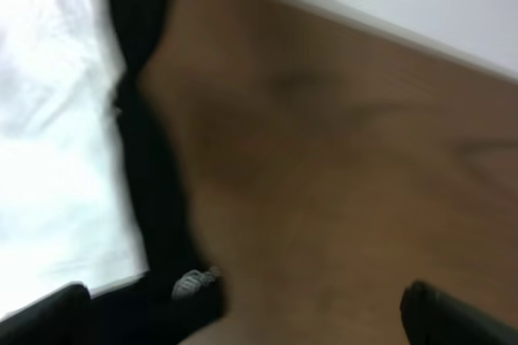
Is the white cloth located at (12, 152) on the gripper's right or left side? Left.
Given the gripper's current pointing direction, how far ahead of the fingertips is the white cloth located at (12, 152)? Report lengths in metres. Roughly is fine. About 0.16 m.
